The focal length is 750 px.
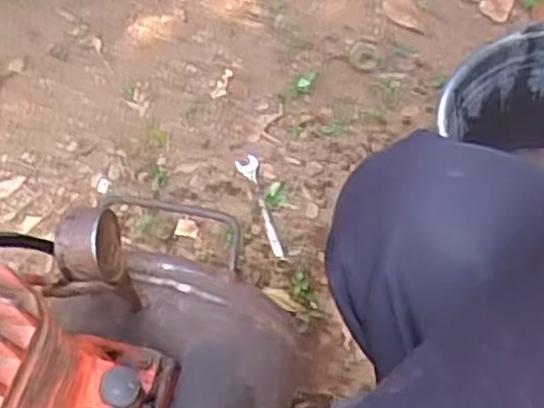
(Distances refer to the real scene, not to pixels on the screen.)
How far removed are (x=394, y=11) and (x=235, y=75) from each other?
0.253m

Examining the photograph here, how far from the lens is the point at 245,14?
1.129m

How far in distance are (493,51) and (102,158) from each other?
1.729 feet

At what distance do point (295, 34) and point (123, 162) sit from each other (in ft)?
1.041

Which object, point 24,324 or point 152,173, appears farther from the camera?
point 152,173

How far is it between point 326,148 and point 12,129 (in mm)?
442

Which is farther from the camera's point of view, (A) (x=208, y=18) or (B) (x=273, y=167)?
(A) (x=208, y=18)

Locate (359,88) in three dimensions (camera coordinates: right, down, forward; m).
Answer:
(0.121, -0.161, 1.051)

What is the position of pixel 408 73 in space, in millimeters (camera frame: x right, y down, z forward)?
(191, -183, 1056)

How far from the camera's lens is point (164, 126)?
1.046m

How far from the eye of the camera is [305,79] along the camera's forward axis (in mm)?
1054

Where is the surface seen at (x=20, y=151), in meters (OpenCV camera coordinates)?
(-0.349, -0.073, 1.040)

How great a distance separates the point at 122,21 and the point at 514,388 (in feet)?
3.128

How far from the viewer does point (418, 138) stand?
0.432 m

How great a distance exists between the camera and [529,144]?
0.914 metres

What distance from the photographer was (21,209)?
1.000 m

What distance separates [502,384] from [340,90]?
0.781 metres

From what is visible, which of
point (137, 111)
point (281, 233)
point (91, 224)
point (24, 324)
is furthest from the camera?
point (137, 111)

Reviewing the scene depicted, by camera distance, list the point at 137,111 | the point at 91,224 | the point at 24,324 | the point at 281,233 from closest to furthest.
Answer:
the point at 24,324 → the point at 91,224 → the point at 281,233 → the point at 137,111

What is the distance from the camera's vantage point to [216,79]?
1.075m

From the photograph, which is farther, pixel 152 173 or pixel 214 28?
pixel 214 28

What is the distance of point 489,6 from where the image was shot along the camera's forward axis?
1.077 meters

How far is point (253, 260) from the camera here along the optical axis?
3.094ft
